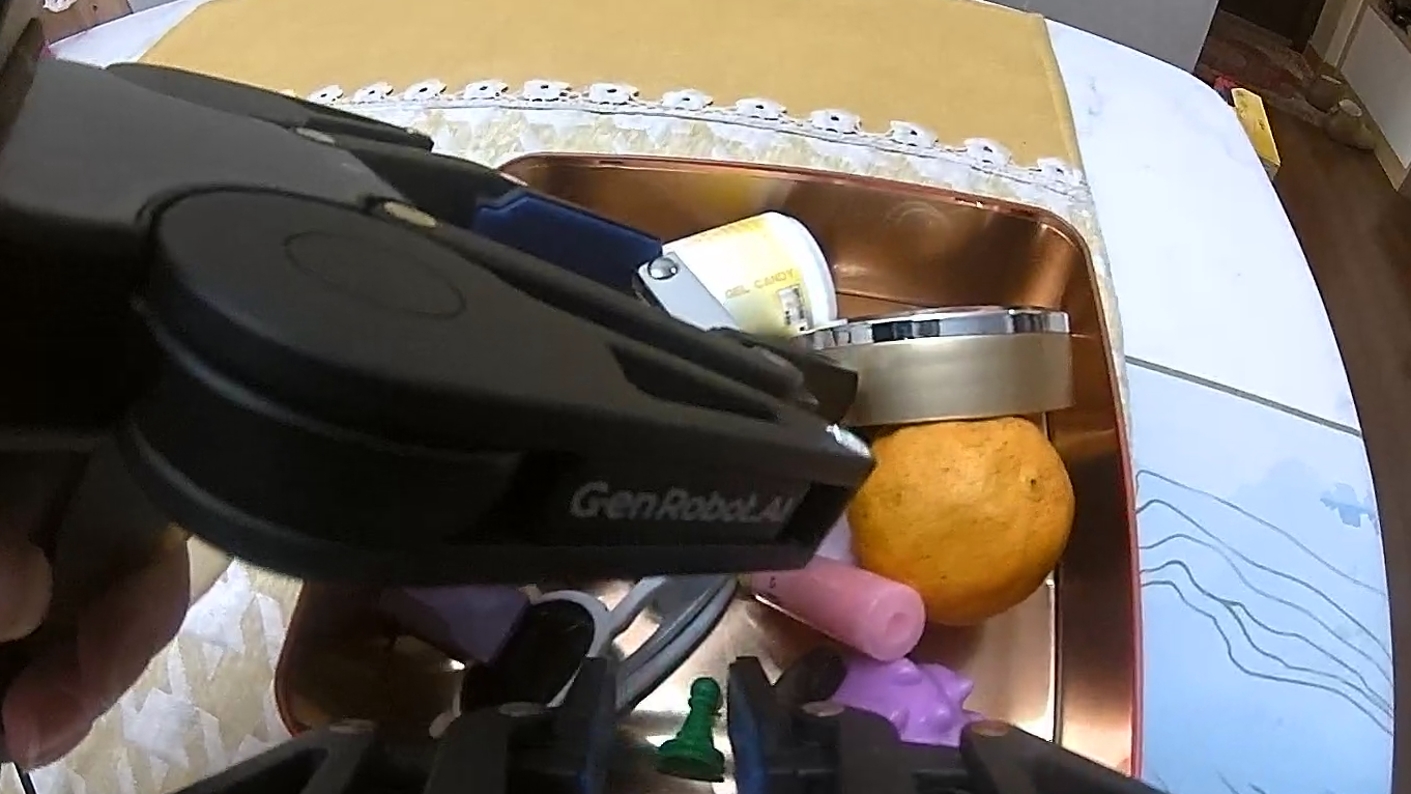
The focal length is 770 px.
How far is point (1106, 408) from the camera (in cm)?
16.7
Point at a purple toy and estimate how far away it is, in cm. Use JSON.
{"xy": [909, 699], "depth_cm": 14.5}
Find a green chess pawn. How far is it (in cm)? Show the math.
Pixel: (696, 730)
Endpoints: (690, 684), (690, 781)
Size in the image = 781 - 684 = 97 px
Real size ≈ 2.4 cm
Distance = focal length * real size / size in the image = 770 * 2.4 / 97 = 19.1 cm
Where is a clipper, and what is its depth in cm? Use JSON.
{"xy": [681, 289], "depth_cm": 17.5}
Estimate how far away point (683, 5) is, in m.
0.365
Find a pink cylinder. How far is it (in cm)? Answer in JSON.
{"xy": [857, 616], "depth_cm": 15.3}
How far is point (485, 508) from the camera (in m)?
0.068
